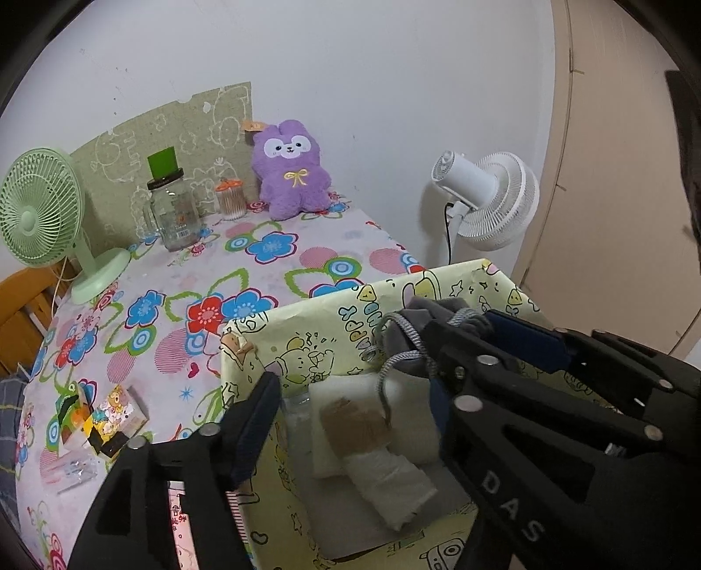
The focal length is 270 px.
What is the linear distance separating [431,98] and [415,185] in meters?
0.26

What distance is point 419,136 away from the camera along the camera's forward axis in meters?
0.60

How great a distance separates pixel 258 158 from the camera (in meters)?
0.43

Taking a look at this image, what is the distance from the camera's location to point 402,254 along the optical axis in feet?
1.20

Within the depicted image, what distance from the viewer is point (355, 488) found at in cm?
15.4

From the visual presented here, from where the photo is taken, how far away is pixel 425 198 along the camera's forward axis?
0.74 m

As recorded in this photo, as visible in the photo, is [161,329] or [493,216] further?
[493,216]

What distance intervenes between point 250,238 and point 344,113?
0.36 metres

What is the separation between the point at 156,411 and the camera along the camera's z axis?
0.19 metres

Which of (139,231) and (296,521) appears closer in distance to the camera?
(296,521)

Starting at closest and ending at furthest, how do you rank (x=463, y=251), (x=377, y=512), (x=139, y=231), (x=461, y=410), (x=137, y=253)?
(x=461, y=410) < (x=377, y=512) < (x=137, y=253) < (x=139, y=231) < (x=463, y=251)

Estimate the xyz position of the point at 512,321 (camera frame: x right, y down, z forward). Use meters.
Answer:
(0.079, 0.007, 0.116)

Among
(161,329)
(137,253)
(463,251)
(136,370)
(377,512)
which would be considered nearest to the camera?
(377,512)

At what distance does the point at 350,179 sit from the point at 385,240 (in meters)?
0.31

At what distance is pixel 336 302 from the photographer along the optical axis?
158 millimetres

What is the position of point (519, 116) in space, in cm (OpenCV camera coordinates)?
(57.6, -65.6, 62.7)

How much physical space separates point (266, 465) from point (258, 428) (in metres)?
0.04

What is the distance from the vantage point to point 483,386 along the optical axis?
0.07 m

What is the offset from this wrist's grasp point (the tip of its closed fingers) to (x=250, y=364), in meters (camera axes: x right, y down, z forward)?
(-0.059, -0.001, 0.017)

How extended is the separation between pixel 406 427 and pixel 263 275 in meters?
0.26

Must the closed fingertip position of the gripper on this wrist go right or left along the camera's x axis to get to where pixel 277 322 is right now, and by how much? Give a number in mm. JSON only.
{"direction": "left", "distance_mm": 43}

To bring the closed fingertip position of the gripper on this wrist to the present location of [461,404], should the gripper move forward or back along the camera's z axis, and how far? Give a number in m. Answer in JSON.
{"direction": "back", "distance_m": 0.066}

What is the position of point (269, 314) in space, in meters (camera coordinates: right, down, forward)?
(-0.047, 0.004, 0.147)

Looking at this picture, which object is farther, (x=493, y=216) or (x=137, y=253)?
(x=493, y=216)

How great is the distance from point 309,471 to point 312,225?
378mm

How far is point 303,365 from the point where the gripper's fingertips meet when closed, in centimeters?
5.7

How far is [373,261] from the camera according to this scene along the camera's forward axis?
0.36 m
